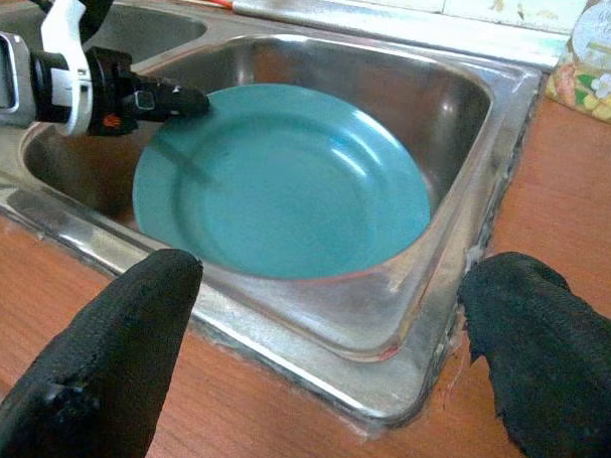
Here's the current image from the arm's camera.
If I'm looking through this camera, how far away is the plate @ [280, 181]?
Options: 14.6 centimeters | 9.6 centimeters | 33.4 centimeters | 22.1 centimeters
33.4 centimeters

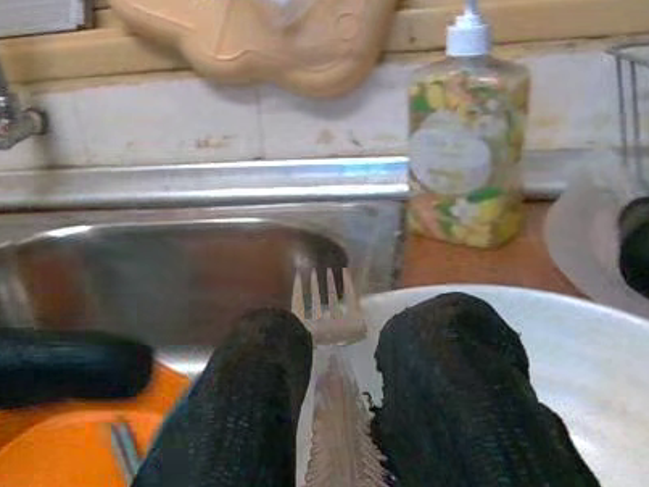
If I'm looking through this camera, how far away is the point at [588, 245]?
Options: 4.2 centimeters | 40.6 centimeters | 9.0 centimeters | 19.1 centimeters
40.6 centimeters

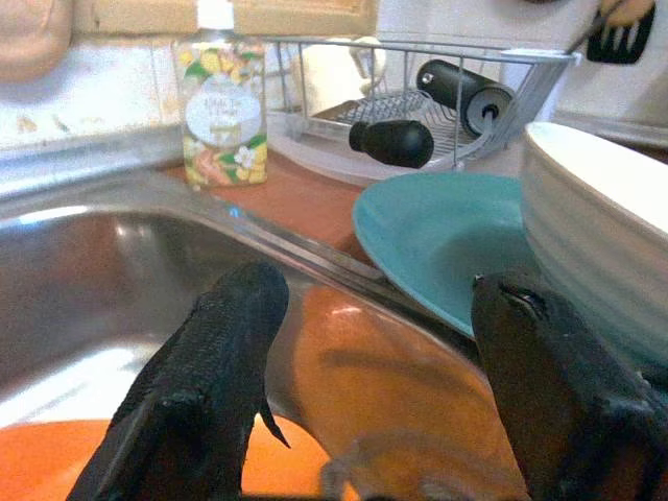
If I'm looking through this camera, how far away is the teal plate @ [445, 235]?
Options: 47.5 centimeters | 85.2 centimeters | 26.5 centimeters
26.5 centimeters

